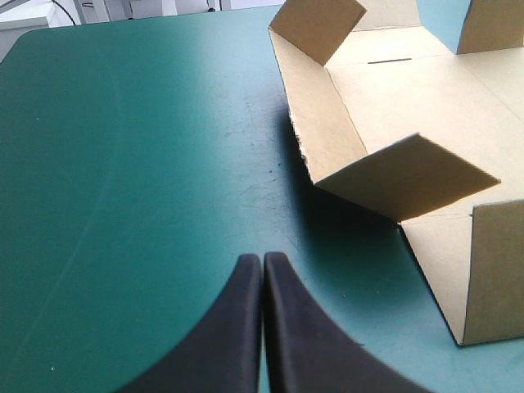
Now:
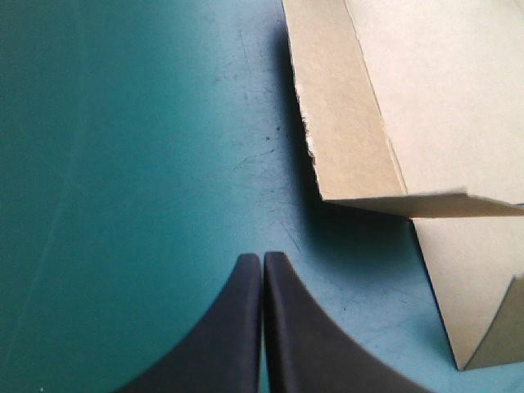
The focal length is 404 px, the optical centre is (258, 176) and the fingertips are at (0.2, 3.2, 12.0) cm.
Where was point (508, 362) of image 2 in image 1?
[507, 337]
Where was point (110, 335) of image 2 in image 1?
[121, 326]
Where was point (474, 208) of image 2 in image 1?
[445, 177]
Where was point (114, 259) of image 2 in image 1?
[131, 263]
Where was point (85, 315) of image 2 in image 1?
[100, 308]
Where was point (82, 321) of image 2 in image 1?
[96, 313]
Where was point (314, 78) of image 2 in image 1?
[305, 112]
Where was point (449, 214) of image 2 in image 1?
[427, 205]
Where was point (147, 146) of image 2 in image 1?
[168, 179]
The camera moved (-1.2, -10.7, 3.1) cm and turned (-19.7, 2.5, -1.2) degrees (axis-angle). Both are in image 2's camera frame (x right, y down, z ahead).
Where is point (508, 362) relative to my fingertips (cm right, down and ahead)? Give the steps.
Match in image 1: (507, 337)
Lens distortion: small
With the camera's turn undone = (507, 337) rotated by (19.7, -2.5, 1.2) degrees = (465, 193)
Shift in y = 193 - 362 = -169 px
Pixels from centre = 193 - 176 = 17 px
Depth = (focal length * move down - pixels from centre * move ahead) / shift = (404 * (-10.7) - 17 * 3.1) / (-169) = (-4322.8 - 52.7) / (-169) = -4375.5 / (-169) = 25.9 cm
Right of the camera ≈ 15.8 cm
Down from the camera ≈ 11.8 cm
Offset = (right, down, depth) - fingertips = (15.8, 11.8, 25.9) - (0.2, 3.2, 12.0) = (15.6, 8.6, 13.9) cm
Between the fingers? no
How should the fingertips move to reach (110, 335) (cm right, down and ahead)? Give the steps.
Match in image 1: (121, 326)
Lens distortion: small
With the camera's turn undone = (121, 326) rotated by (19.7, -2.5, 1.2) degrees = (109, 179)
Shift in y = 179 - 335 = -156 px
Pixels from centre = 179 - 176 = 3 px
Depth = (focal length * move down - pixels from centre * move ahead) / shift = (404 * (-10.7) - 3 * 3.1) / (-156) = (-4322.8 - 9.3) / (-156) = -4332.1 / (-156) = 27.8 cm
Right of the camera ≈ -10.0 cm
Down from the camera ≈ 10.8 cm
Offset = (right, down, depth) - fingertips = (-10.0, 10.8, 27.8) - (0.2, 3.2, 12.0) = (-10.2, 7.6, 15.8) cm
Between the fingers? no
